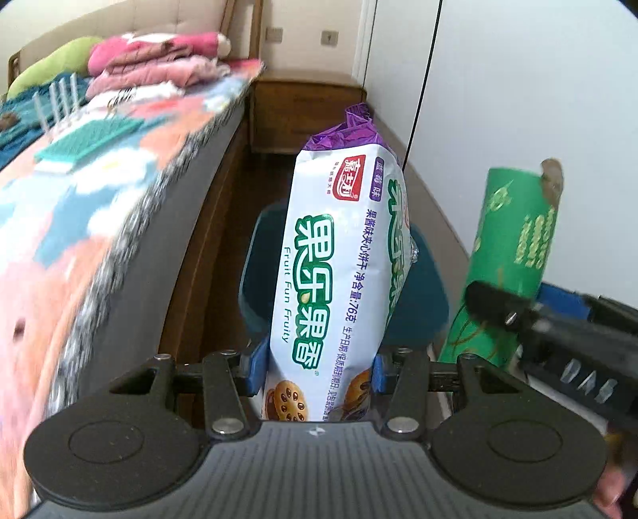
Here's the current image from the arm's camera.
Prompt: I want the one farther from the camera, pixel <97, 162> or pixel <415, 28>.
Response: Pixel <415, 28>.

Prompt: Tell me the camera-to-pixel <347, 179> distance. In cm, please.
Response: Roughly 10.4 centimetres.

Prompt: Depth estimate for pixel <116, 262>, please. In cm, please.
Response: Roughly 28.2 centimetres.

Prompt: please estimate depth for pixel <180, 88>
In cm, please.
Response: Roughly 72.2 centimetres.

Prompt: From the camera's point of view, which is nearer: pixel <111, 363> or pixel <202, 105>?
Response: Pixel <111, 363>.

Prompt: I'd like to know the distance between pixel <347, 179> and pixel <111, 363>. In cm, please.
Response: Roughly 30.5 centimetres.

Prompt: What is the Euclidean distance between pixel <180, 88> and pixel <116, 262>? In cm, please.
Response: Roughly 70.7 centimetres.

